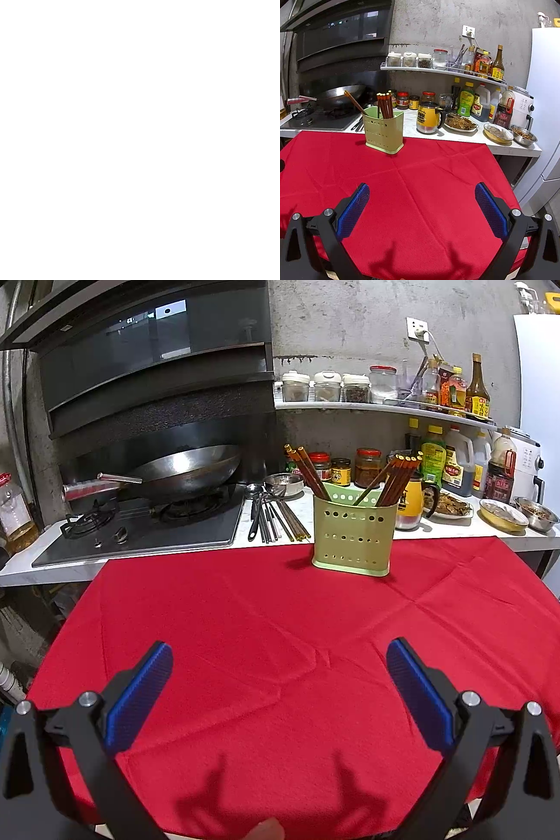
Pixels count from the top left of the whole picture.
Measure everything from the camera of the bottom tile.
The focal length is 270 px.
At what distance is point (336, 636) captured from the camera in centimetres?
34.0

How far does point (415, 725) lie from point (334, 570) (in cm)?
29.5

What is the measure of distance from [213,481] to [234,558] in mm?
223

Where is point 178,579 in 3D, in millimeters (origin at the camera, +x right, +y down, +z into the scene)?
(-188, 35, 466)

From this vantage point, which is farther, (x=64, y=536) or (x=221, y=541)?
(x=64, y=536)

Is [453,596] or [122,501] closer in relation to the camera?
[453,596]

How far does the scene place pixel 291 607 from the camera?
394 millimetres

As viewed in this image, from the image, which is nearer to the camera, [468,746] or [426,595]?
[468,746]

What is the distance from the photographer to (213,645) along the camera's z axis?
0.337m

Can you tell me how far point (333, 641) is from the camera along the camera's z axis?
33.3 cm

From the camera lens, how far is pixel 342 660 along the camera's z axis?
0.305 meters

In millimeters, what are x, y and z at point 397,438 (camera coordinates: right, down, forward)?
(412, -433, 804)

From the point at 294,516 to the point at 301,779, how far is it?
57.4 centimetres

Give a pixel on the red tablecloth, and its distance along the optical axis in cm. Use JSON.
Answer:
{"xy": [262, 651], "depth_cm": 32.8}

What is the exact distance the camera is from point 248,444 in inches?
32.39

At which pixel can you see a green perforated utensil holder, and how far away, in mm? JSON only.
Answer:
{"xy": [351, 537], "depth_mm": 425}

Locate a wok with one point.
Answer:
(181, 469)

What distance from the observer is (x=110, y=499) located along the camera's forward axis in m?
0.782

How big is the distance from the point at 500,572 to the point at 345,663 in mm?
411

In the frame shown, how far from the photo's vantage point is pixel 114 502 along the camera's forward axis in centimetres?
79.4

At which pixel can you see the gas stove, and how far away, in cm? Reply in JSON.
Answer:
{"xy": [137, 535], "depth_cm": 63.5}
